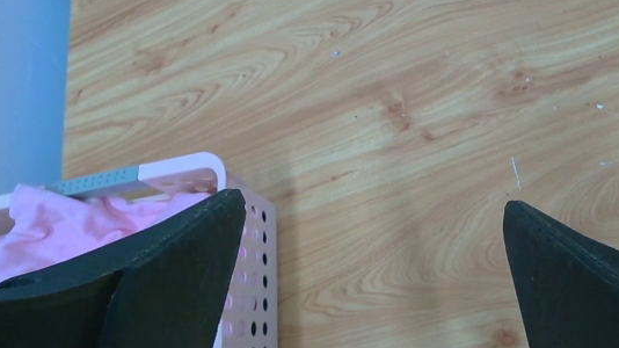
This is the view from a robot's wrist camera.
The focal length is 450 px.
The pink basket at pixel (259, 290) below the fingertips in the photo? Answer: Yes.
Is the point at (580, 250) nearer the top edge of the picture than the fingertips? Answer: No.
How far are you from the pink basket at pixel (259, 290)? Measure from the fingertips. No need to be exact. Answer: 18cm.
